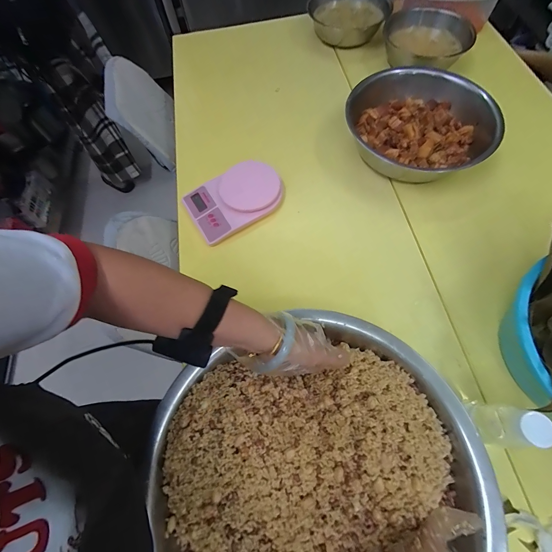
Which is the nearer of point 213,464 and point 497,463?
point 213,464

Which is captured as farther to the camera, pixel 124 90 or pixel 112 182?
pixel 112 182

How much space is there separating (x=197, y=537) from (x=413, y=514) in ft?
0.825

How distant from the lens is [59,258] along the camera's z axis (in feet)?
0.758

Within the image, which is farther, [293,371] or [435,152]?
[435,152]

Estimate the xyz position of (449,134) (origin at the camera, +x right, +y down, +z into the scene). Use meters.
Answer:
(0.399, -0.324, 0.649)

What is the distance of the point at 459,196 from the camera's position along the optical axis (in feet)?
2.058

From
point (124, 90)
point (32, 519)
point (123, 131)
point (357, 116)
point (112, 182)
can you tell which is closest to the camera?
point (32, 519)

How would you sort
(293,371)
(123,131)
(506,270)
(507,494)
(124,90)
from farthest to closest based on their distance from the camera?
(123,131)
(124,90)
(506,270)
(507,494)
(293,371)

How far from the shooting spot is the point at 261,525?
314 millimetres

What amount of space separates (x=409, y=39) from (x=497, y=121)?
472mm

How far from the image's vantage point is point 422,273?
1.948 ft

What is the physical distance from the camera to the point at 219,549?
1.050 ft

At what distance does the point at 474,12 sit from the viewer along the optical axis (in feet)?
2.773

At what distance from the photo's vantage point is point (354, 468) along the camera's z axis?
33.3 centimetres

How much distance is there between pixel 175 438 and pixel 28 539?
0.212 m

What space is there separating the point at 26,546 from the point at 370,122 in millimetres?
842

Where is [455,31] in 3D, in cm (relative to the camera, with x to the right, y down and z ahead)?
(47.4, -64.6, 74.4)

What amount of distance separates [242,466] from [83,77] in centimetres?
172.1

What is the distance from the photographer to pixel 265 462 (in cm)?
32.3

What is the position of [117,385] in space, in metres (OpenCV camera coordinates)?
(-0.334, 0.230, 0.594)

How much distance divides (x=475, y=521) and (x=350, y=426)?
155 mm

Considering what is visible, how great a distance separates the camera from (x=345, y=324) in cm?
40.6
